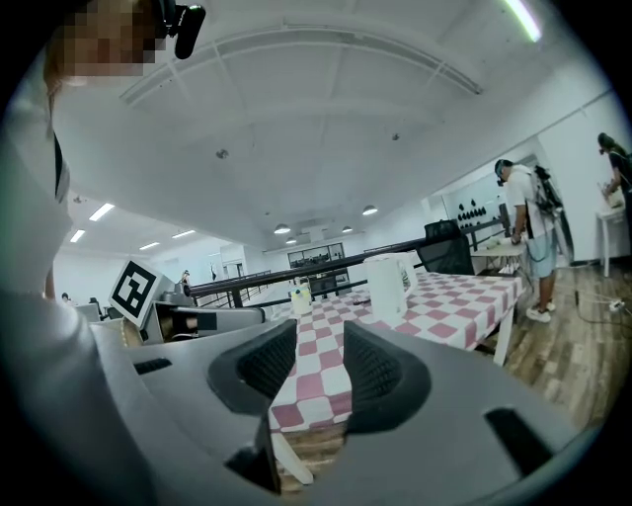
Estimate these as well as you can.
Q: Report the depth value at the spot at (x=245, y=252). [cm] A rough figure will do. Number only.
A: 558
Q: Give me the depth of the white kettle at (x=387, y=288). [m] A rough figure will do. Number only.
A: 0.52
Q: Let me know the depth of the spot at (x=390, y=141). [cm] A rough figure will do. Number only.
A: 302
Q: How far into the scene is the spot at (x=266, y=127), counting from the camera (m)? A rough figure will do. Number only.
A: 2.21
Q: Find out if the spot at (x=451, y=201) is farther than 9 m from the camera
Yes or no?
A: No.
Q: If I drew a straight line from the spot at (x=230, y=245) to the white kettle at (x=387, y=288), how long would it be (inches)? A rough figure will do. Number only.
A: 245
